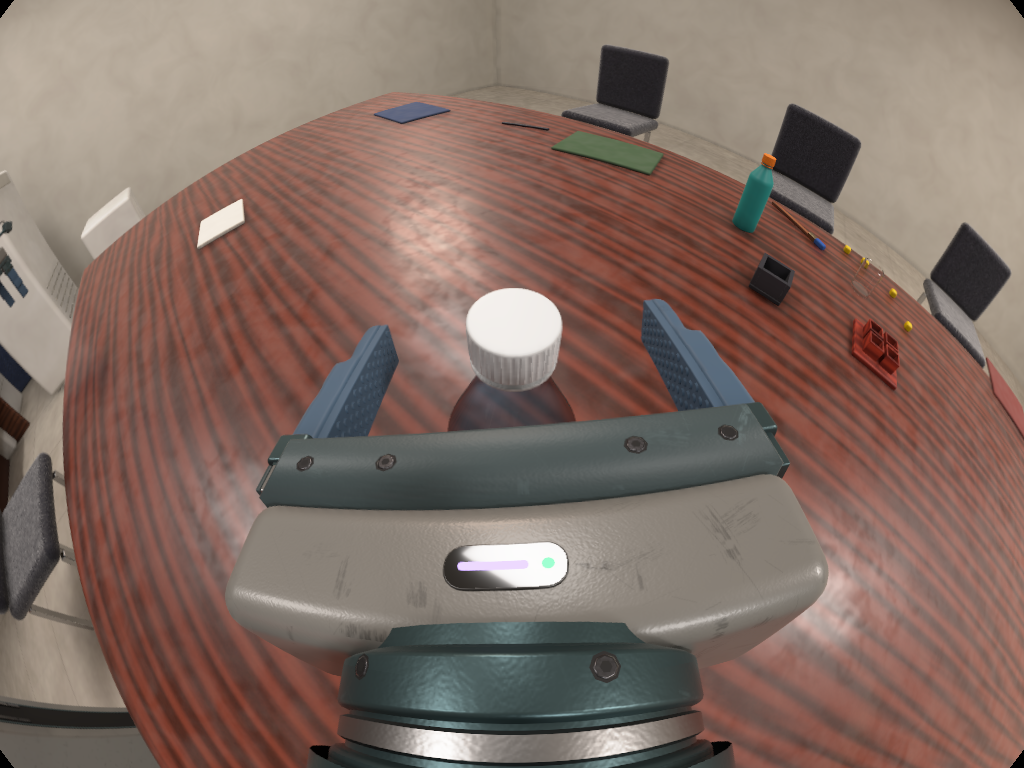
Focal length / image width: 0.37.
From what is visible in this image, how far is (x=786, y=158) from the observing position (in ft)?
5.158

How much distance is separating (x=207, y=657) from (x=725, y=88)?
478.4cm

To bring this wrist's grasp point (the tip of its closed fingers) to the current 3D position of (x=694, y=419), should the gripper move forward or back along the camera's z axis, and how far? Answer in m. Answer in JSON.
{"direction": "back", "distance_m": 0.088}

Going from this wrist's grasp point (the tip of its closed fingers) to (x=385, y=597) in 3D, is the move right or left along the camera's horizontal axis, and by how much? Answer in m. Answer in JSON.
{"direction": "left", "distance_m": 0.021}

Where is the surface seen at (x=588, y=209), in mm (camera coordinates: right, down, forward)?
(149, -339, 675)

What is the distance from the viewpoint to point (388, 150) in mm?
892

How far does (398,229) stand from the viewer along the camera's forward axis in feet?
2.079

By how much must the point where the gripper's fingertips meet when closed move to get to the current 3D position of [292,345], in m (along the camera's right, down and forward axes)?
(-0.314, -0.031, 0.314)

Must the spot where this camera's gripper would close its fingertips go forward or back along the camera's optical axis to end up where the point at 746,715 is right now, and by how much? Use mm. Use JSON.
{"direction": "forward", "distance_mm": 56}

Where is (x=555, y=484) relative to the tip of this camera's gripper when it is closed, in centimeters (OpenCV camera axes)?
(0.6, 4.1, -9.7)

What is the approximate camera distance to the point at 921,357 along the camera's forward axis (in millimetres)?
486

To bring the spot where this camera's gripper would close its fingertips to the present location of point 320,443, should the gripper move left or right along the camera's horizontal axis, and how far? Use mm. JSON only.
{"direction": "left", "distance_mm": 47}

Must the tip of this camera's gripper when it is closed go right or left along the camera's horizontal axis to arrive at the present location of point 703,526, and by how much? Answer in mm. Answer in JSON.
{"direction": "right", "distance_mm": 29}

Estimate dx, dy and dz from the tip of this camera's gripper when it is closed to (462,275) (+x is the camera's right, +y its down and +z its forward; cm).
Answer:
(-7.6, -14.0, 39.0)

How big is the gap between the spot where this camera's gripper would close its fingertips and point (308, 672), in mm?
367

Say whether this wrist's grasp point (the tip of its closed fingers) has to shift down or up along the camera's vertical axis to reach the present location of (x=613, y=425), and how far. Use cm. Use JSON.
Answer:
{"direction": "down", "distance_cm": 3.2}

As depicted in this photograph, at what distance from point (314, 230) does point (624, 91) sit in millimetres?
2448

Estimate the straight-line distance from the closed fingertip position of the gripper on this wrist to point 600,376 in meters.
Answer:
0.304

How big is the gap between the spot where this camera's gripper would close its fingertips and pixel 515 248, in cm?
47.4

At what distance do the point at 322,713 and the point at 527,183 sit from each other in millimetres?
922
